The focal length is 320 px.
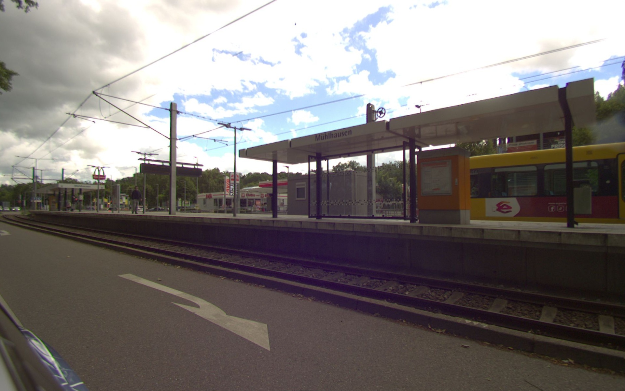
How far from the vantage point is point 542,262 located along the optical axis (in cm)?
621

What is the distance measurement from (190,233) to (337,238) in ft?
27.2

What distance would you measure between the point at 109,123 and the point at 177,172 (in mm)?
4344

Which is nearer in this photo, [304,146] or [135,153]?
[304,146]

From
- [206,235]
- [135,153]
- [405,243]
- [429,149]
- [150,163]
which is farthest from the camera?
[135,153]

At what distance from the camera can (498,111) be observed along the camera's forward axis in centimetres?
680

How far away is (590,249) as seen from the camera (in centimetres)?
533

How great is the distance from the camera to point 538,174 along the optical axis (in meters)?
11.9

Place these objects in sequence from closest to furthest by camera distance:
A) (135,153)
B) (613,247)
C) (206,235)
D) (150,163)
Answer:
(613,247), (206,235), (150,163), (135,153)

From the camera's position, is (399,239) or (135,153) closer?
(399,239)

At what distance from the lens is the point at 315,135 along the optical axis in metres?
10.0

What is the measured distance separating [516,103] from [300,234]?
6547mm

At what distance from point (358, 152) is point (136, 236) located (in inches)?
552

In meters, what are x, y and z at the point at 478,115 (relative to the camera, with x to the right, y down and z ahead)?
(3.75, -1.68, 7.12)

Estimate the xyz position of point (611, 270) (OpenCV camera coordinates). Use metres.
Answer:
(5.22, 1.27, 5.58)

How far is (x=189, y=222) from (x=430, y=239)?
32.7ft

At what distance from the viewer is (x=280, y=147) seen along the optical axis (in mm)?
11046

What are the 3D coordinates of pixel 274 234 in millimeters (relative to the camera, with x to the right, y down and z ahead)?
(-1142, 1320, 11097)

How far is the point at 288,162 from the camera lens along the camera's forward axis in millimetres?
13940

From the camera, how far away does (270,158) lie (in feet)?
41.8

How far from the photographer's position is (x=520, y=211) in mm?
12089

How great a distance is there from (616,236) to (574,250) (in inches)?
30.6

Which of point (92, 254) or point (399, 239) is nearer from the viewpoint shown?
point (399, 239)
